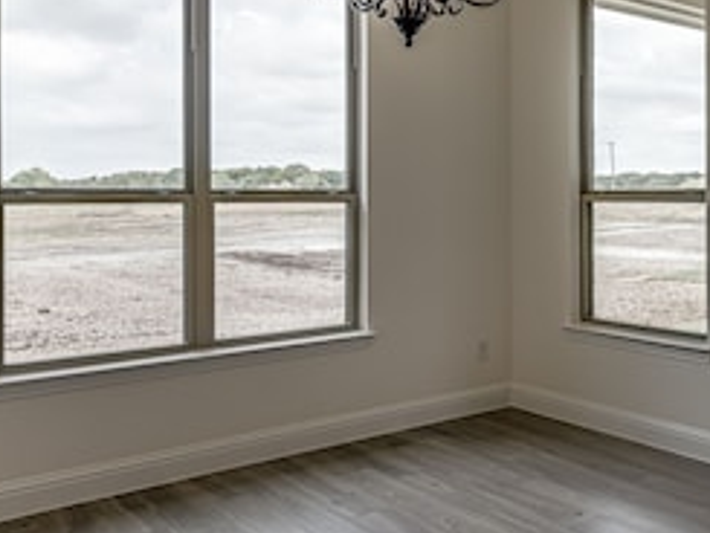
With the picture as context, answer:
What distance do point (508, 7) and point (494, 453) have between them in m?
2.56

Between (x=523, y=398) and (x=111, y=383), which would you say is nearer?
(x=111, y=383)

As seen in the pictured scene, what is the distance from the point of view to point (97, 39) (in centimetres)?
368

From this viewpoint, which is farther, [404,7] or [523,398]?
[523,398]

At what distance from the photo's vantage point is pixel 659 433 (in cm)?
419

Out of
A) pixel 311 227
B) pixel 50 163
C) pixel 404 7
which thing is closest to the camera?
pixel 404 7

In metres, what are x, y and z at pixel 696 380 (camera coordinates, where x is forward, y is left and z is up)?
(4.01, -1.65, -0.54)

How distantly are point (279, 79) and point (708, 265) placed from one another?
2.28 meters

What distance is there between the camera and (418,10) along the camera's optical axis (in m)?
2.77

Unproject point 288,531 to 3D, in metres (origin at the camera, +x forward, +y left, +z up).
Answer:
(3.33, 0.24, -0.98)

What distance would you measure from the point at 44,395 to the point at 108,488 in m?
0.50

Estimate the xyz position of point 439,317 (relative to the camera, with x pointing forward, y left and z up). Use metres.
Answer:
(4.77, -0.49, -0.27)

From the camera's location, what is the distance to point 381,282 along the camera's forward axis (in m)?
4.53

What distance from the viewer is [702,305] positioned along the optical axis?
13.3 feet

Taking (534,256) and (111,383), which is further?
(534,256)

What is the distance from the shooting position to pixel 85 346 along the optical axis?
3770 millimetres

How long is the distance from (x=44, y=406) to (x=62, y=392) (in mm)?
83

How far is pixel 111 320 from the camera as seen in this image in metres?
3.82

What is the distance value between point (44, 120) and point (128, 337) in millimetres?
1009

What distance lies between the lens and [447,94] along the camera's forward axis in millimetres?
4666

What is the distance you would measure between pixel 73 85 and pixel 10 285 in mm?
871

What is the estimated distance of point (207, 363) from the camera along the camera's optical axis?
399 cm

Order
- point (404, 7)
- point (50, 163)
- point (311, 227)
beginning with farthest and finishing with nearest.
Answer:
1. point (311, 227)
2. point (50, 163)
3. point (404, 7)
